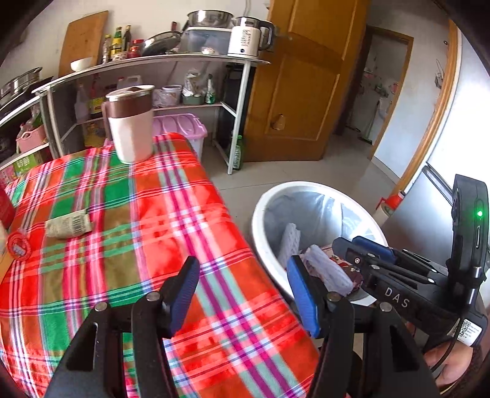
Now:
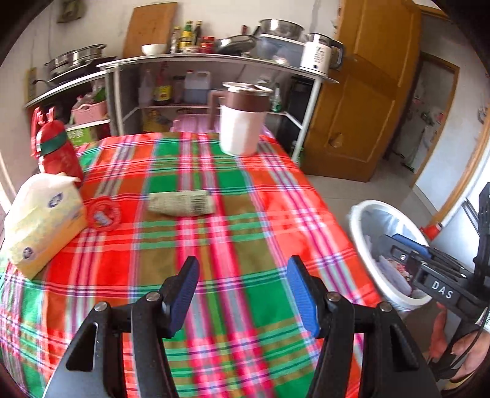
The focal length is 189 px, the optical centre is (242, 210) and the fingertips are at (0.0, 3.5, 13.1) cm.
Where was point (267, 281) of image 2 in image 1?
[130, 296]
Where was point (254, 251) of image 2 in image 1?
[122, 265]
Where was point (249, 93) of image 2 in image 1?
[128, 97]
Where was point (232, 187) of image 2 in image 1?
[115, 199]
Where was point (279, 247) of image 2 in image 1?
[145, 259]
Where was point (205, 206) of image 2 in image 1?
[84, 225]
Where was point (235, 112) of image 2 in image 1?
[117, 120]
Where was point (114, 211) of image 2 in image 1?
[24, 242]
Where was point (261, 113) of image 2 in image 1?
[143, 114]
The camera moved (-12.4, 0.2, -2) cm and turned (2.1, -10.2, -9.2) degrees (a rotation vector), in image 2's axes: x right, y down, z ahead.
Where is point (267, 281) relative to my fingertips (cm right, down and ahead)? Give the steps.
In image 1: (130, 296)
Lens distortion: too large to triangulate
Depth by eye ≈ 18.7 cm
Right of the camera ≈ 2.6 cm
Down from the camera ≈ 7.4 cm
From the fingertips = (right, down, depth) − fingertips = (2.6, 7.4, 18.7) − (0.0, 3.5, 13.1) = (2.6, 3.9, 5.6) cm
Would closing now pinch that exact spot? no
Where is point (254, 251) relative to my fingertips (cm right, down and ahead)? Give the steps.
In image 1: (122, 265)
Lens distortion: too large to triangulate
Depth by eye ≈ 21.0 cm
Right of the camera ≈ 1.4 cm
Down from the camera ≈ 4.7 cm
From the fingertips = (right, down, depth) − fingertips = (1.4, 4.7, 21.0) − (0.0, 3.5, 13.1) = (1.4, 1.2, 7.9) cm
Would closing now pinch that exact spot? no
